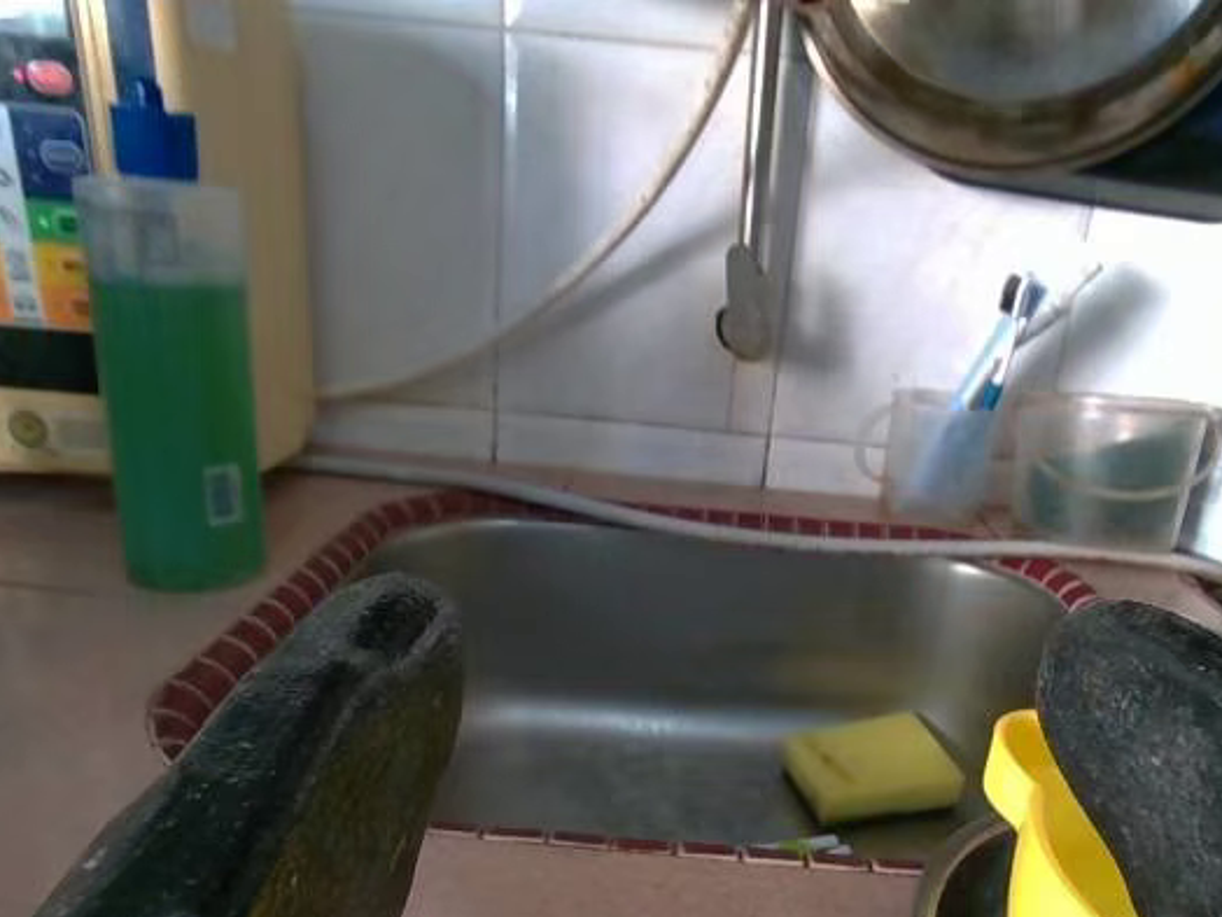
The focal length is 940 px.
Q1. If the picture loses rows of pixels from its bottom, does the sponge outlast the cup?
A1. No

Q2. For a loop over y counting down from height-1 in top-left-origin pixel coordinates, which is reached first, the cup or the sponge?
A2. The sponge

